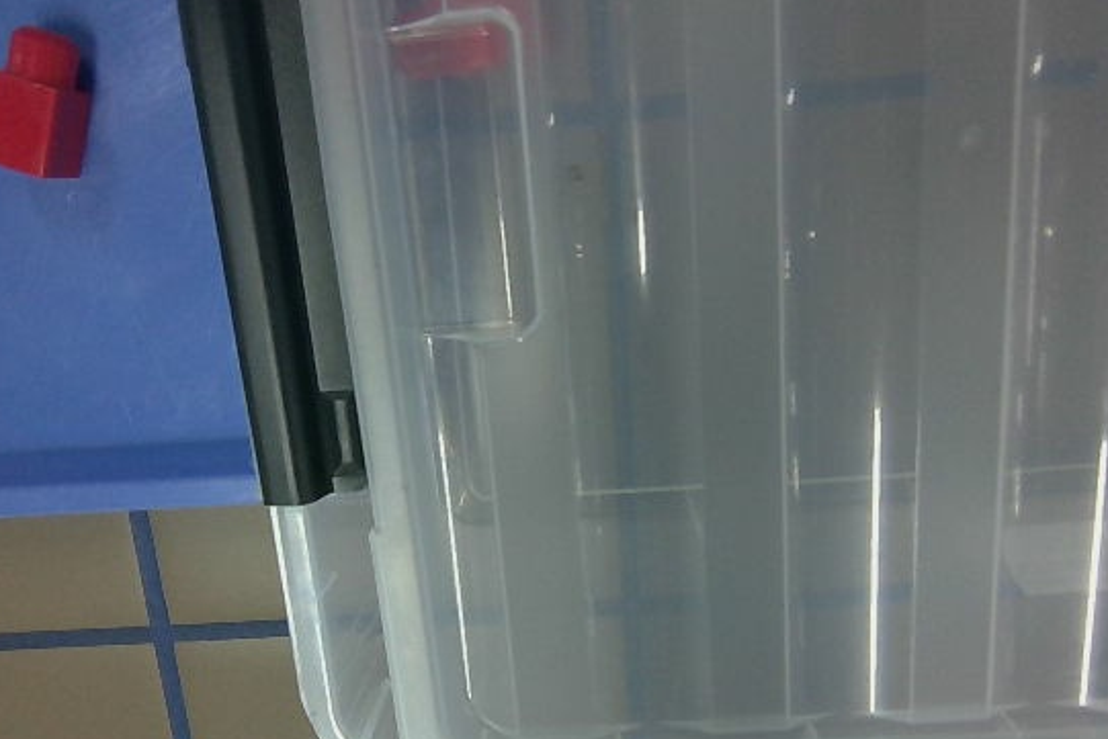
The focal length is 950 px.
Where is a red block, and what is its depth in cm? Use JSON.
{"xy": [31, 119], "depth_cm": 38.4}
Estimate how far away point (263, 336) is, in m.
0.246
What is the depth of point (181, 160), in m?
0.402
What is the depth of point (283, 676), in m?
0.487
